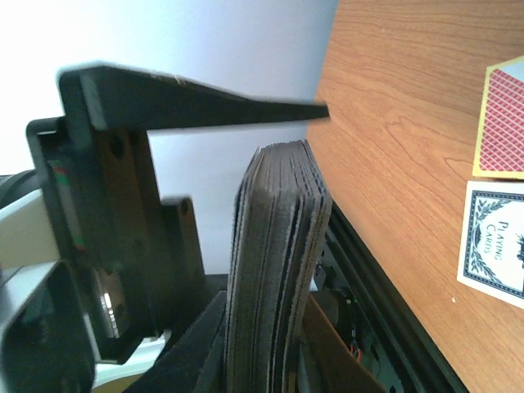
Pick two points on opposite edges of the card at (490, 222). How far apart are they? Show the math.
True size ≈ 6.3 cm
Endpoints: (490, 182), (490, 295)
Size in pixels = 295 - 182 = 113 px
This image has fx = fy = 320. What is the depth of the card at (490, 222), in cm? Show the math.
Distance = focal length * true size / size in pixels = 320 * 6.3 / 113 = 17.8 cm
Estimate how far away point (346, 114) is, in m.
0.388
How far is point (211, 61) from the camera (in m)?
0.474
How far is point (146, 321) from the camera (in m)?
0.125
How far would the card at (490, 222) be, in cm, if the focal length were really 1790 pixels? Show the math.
Distance = focal length * true size / size in pixels = 1790 * 6.3 / 113 = 99.8 cm
